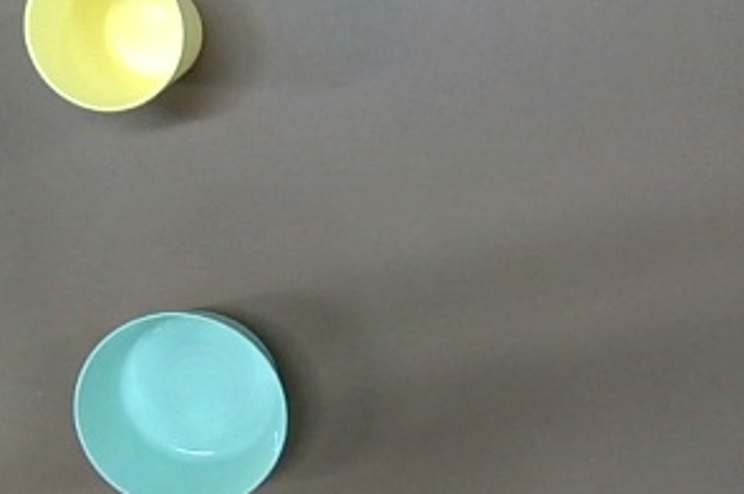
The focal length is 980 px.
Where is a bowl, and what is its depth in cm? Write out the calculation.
Pixel: (182, 414)
Edges: (74, 413), (288, 413)
Span in pixels = 288 - 74 = 214 px
Physical span ≈ 12.2 cm
Depth = focal length · physical span / span in pixels = 980 · 12.2 / 214 = 55.9 cm
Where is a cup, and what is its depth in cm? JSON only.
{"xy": [107, 31], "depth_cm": 54.3}
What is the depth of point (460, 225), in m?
0.569
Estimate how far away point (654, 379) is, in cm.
58.8
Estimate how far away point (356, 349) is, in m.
0.586
